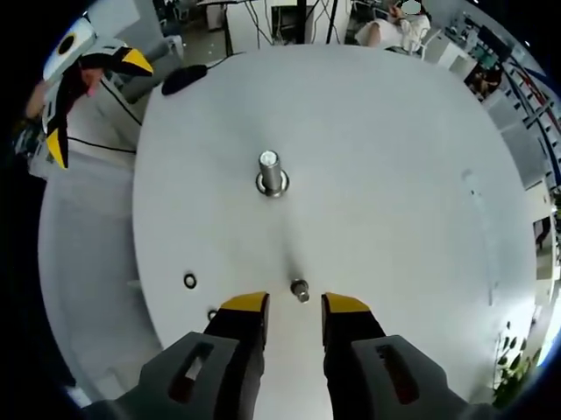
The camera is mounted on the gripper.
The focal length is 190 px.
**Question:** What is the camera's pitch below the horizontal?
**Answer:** 74°.

